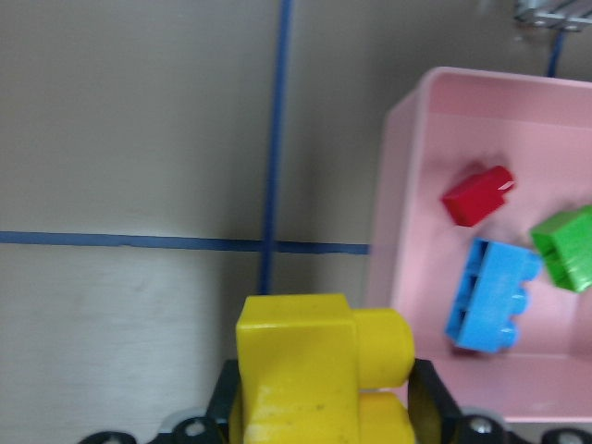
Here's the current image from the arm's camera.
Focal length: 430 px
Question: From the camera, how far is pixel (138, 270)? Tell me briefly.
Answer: 37.0 centimetres or so.

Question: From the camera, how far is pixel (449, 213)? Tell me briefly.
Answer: 38.9 centimetres or so.

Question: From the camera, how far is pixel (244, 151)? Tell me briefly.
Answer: 36.9 centimetres or so.

